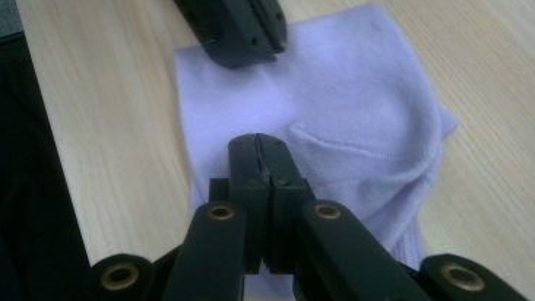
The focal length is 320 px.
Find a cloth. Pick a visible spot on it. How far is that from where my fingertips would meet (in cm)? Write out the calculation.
Where the fingertips would meet: pixel (249, 157), depth ≈ 11.2 cm
Cloth: pixel (339, 98), depth ≈ 12.2 cm
Ahead = object depth - fingertip depth = 12.2 - 11.2 = 1.0 cm
Right of the fingertips ≈ 3.6 cm
Down from the fingertips ≈ -2.2 cm
Distance = sqrt(ahead^2 + right^2 + down^2) = sqrt(1.0^2 + 3.6^2 + (-2.2)^2) = 4.3 cm
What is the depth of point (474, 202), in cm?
11.3
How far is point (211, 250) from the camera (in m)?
0.054
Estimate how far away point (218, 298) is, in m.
0.045
